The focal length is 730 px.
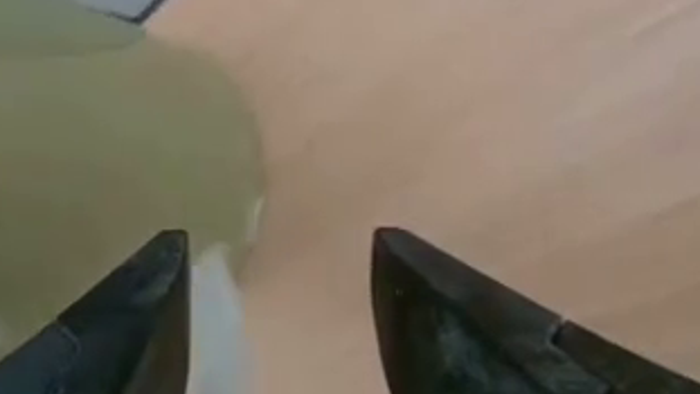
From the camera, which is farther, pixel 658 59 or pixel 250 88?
pixel 250 88

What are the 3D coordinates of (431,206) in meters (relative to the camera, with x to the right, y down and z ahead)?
(0.016, 0.002, 0.158)

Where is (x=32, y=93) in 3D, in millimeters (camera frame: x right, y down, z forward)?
(-50, -16, 109)

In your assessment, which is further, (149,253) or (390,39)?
(390,39)

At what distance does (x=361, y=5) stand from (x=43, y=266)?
0.294 ft

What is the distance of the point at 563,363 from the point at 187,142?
3.78 inches

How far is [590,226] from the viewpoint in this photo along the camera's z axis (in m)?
0.145

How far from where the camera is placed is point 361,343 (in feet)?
0.541

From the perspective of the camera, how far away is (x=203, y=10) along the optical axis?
17.9cm

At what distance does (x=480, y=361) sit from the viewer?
0.078 meters

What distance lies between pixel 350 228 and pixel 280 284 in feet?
0.074

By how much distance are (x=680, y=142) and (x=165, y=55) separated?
0.102 metres

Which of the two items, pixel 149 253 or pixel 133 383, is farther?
pixel 149 253

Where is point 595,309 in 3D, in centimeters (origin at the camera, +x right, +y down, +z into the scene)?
(4.4, 2.0, 14.6)

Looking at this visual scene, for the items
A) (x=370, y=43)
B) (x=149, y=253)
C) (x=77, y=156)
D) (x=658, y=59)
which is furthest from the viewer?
(x=370, y=43)

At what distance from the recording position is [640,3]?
0.458ft

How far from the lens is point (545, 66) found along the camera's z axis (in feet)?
0.481

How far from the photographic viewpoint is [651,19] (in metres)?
0.139

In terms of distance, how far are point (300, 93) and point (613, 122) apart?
0.215 feet

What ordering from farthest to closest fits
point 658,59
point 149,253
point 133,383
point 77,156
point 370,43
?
point 370,43
point 658,59
point 77,156
point 149,253
point 133,383

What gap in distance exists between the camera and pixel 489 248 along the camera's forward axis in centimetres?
15.3

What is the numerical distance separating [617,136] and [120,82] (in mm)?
92

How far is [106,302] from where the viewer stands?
7.6 centimetres
